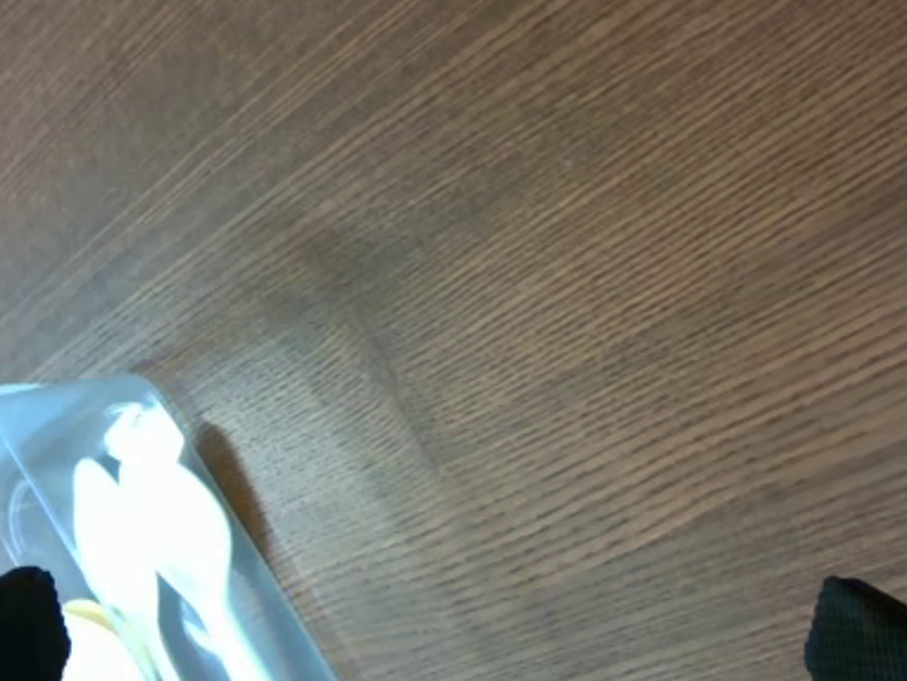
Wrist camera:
Input: Work out how far left or right the white spoon at pixel 174,508 is from the claw.
Output: Looks like 0.090 m left.
Input: How far is the white spoon at pixel 174,508 from me, looking through this camera?
Output: 0.263 m or so.
